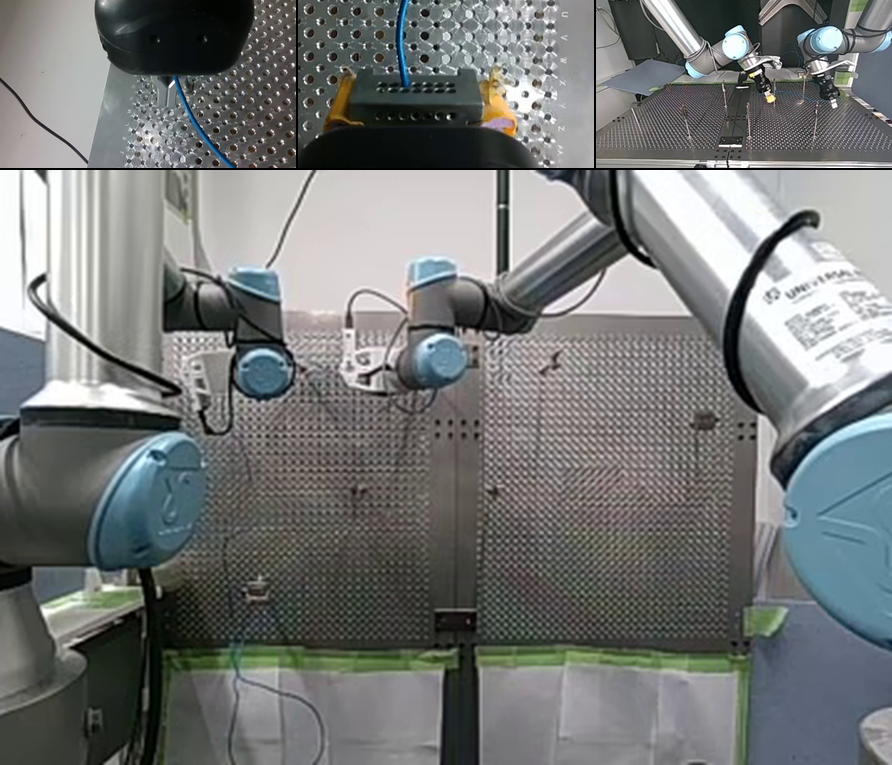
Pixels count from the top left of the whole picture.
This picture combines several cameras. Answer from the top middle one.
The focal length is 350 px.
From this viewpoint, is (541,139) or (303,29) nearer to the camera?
(303,29)

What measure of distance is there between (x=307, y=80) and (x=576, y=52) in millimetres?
238

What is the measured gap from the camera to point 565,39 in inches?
12.75

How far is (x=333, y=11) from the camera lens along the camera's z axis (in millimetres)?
302

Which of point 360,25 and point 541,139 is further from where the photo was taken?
point 541,139

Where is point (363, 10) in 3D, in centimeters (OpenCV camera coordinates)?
(-7.1, -6.4, 30.1)

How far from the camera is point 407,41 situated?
307 millimetres

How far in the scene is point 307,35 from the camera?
0.990 ft

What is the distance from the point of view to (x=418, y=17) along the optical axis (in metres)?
0.307

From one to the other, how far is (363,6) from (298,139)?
129 mm

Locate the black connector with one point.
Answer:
(416, 94)

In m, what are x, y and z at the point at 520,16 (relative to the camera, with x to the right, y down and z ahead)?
(0.065, -0.060, 0.317)

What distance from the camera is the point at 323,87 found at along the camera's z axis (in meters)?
0.302

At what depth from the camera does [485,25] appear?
314 mm

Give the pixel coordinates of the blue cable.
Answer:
(403,11)

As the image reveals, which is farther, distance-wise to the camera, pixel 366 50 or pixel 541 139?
pixel 541 139

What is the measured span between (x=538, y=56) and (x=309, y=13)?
205mm

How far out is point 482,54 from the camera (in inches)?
12.43

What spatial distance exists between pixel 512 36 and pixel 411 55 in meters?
0.091
